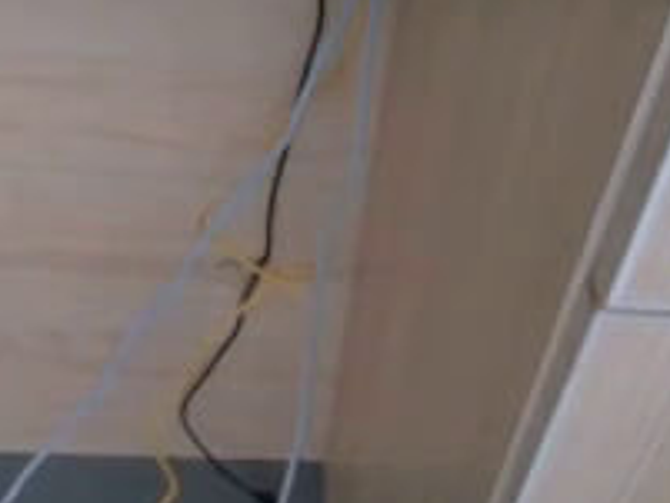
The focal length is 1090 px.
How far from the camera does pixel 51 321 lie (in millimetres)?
1095

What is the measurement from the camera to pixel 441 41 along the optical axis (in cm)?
64.4

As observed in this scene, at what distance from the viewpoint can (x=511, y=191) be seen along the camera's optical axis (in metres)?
0.48

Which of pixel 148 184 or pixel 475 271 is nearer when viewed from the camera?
pixel 475 271

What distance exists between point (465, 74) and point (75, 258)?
0.56m

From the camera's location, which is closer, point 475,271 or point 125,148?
point 475,271

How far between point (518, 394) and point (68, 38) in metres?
0.55

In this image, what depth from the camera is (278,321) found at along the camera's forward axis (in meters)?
1.09

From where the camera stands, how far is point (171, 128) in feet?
3.05

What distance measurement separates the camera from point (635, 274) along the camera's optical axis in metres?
0.34

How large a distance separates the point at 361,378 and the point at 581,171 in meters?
0.57

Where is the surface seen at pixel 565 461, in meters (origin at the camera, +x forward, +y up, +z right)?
(0.411, -0.079, 0.085)

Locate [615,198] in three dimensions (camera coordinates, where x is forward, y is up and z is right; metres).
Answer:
(0.361, 0.017, 0.091)

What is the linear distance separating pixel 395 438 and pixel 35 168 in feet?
1.35

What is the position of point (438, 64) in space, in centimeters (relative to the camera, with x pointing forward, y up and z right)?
(64.2, 10.7, 5.9)

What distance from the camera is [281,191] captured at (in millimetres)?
975

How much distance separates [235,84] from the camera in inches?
35.48

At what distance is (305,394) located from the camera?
3.829 ft

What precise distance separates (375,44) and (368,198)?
156 millimetres

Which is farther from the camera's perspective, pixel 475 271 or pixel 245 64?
pixel 245 64

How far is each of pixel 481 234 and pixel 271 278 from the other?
53.7cm
